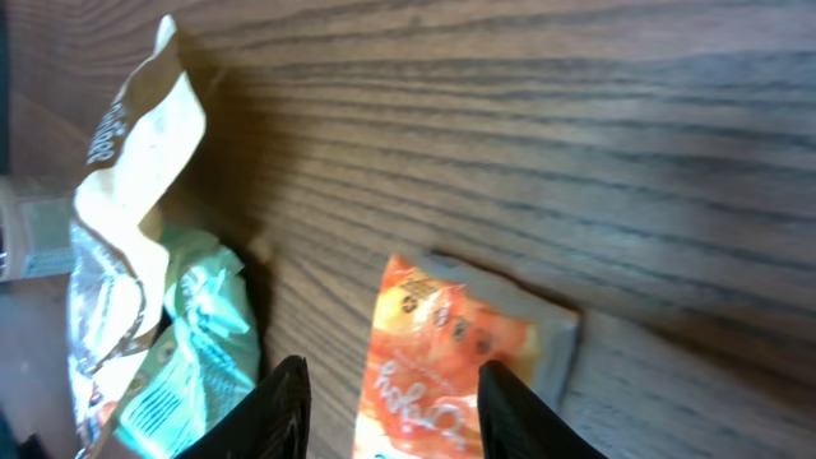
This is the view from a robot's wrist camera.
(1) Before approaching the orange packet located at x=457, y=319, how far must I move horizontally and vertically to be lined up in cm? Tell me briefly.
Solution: 1.4 cm to the right and 0.5 cm up.
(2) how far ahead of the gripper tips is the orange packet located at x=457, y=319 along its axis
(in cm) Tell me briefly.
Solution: Close to 1.7 cm.
